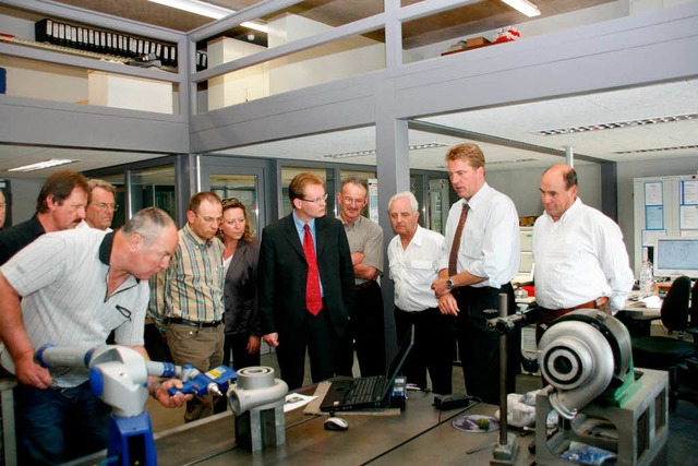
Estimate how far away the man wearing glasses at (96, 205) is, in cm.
346.5
